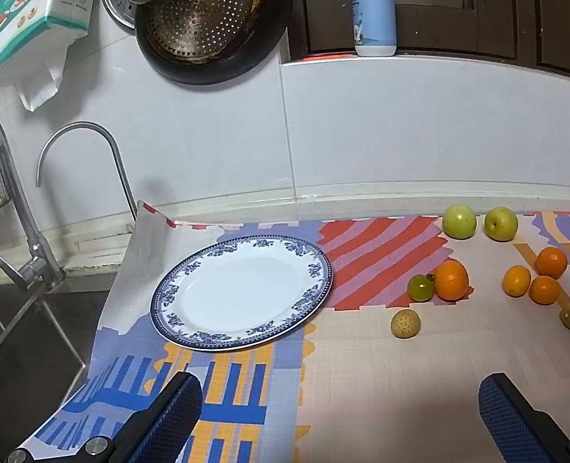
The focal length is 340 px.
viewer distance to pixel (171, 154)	505 mm
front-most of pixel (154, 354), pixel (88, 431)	Pixel (88, 431)
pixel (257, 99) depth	449 mm
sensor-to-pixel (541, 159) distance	406 mm
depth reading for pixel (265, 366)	280 mm
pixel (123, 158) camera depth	518 mm
